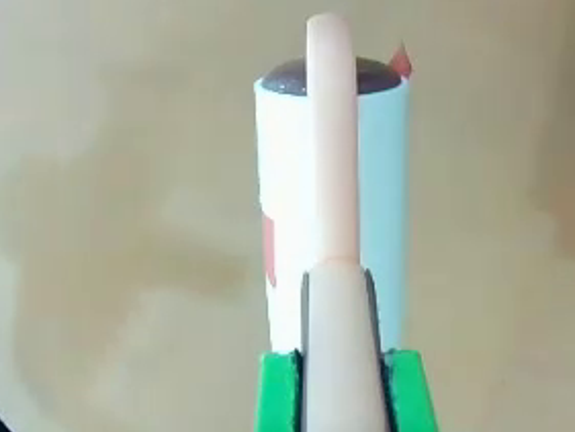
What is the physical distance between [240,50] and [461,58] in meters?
0.17

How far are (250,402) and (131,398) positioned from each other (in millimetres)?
149

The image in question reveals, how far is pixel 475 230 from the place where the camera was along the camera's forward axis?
13.90 inches

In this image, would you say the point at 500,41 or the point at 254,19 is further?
the point at 254,19

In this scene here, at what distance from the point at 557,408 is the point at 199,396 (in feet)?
0.89

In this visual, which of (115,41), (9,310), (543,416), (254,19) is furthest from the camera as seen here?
(9,310)

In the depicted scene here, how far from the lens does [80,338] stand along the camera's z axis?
2.079 feet

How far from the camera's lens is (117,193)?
0.58m

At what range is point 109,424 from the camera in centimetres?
60.8

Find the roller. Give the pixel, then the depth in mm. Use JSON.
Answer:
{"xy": [334, 199], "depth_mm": 171}

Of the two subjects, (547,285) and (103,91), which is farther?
(103,91)

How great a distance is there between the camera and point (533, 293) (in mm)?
330

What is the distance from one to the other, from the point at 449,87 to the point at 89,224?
0.36 metres

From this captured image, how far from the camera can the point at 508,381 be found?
1.110ft

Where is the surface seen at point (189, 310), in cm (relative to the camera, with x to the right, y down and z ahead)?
(-7.0, 6.6, 51.8)

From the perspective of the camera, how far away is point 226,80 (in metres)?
0.48

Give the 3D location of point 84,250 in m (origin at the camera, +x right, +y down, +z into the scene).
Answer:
(-0.174, 0.029, 0.620)

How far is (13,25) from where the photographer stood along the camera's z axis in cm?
71.7
